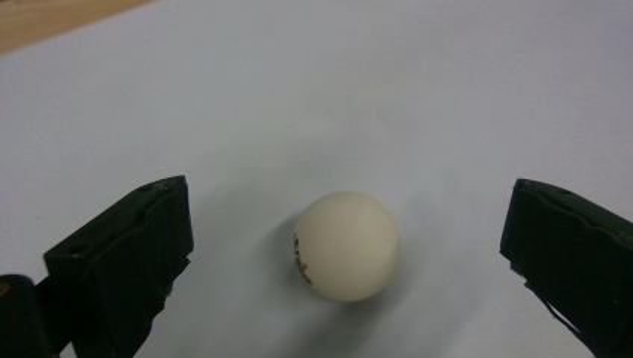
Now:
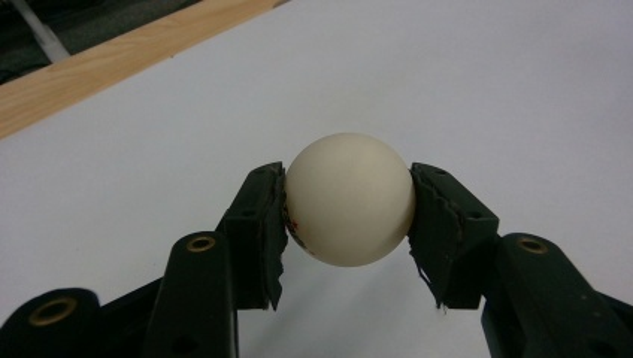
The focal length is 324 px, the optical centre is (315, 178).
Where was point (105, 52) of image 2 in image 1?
out of view
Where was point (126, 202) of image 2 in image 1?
[102, 162]
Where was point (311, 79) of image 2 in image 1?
[335, 34]
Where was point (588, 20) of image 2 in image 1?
out of view
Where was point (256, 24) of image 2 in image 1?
out of view
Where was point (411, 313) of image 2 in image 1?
[462, 322]
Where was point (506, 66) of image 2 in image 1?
[558, 38]
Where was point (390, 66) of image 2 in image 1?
[427, 27]
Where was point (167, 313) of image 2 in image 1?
on the gripper
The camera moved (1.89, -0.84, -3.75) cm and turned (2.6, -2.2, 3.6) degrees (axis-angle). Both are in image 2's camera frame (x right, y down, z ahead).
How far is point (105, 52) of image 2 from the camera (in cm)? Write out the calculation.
Match in image 1: out of view, so can't triangulate
Depth: about 30.7 cm
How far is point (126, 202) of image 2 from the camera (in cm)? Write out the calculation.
Match in image 1: (102, 162)
Lens distortion: small
Corrected for the turn = (102, 162) rotated by (-2.6, 2.2, -3.6) degrees = (119, 190)
Disparity in y = 190 - 202 = -12 px
Pixels from centre = 190 - 178 = 12 px
Depth = (focal length * move down - pixels from centre * move ahead) / disparity = (324 * (-0.84) - 12 * (-3.75)) / (-12) = (-272.16 - (-45)) / (-12) = -227.16 / (-12) = 18.9 cm
